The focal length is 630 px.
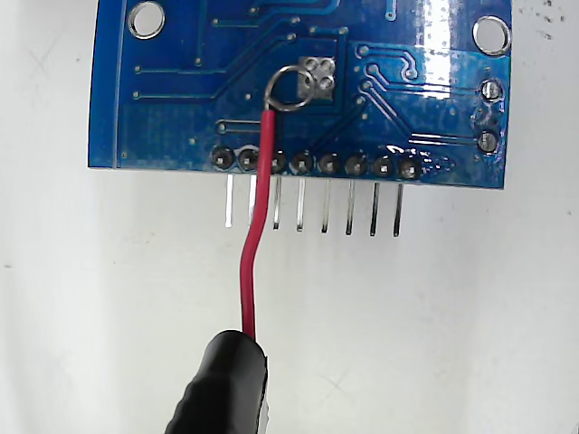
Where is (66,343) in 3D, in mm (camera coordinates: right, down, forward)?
(-93, 48, 222)

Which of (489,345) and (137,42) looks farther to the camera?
(489,345)

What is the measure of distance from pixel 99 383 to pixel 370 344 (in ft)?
0.348

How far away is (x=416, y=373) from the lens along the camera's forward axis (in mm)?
218

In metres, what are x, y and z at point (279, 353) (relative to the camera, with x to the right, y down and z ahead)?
(-0.010, 0.048, 0.218)

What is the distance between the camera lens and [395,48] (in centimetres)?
12.2

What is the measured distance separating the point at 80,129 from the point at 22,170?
0.030m

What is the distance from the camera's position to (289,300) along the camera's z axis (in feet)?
0.705

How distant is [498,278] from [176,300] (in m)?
0.114

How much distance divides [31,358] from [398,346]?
0.145 m

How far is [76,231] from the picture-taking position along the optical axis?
0.214 m

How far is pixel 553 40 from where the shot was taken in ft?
0.647

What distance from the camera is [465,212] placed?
0.208 m

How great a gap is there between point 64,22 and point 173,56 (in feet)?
0.355

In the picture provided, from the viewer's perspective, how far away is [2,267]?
21.8 centimetres

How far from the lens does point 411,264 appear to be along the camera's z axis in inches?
8.32

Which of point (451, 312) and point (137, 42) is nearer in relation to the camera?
point (137, 42)

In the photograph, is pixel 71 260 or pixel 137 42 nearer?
pixel 137 42

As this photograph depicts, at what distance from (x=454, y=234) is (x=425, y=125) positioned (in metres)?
0.092

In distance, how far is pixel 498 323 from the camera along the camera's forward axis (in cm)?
21.3

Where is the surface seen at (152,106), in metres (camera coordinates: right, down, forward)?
(-0.032, -0.024, 0.125)
